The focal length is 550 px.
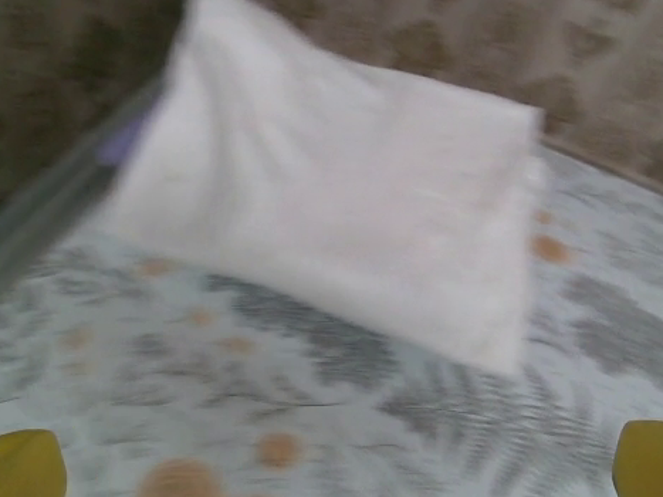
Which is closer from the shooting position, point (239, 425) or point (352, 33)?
point (239, 425)

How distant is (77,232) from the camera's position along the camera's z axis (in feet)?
1.154

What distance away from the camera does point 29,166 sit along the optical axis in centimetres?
41.9

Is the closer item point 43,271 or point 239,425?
point 239,425

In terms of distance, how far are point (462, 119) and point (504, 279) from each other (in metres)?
0.137

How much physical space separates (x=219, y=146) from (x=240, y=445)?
182mm

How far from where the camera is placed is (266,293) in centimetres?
35.6

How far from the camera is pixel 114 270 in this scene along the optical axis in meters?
0.341

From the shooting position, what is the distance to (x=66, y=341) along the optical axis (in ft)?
1.000

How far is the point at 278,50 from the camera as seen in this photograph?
15.35 inches

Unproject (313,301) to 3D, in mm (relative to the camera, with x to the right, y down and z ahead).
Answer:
(-11, 31, 324)

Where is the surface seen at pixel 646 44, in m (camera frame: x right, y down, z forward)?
(0.280, -0.181, 0.489)

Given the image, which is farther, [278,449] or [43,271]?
[43,271]

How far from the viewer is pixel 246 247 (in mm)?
321

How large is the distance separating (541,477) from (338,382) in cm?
12.9

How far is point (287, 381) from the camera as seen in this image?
1.052 feet

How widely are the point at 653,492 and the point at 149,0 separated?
0.528 meters

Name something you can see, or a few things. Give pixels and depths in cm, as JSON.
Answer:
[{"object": "pale blue shirt", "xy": [128, 137], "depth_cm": 38.6}]
